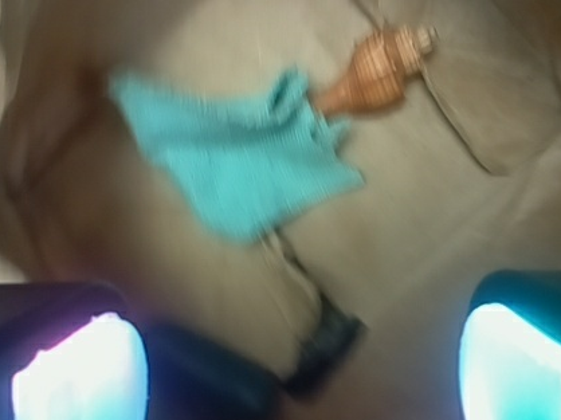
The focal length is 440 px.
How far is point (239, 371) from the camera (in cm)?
20.8
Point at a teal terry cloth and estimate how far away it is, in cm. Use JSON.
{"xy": [252, 160], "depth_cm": 20.6}
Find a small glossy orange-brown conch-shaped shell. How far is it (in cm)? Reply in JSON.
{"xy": [387, 57], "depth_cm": 19.2}
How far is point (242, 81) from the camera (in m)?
0.22
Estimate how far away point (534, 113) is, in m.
0.21
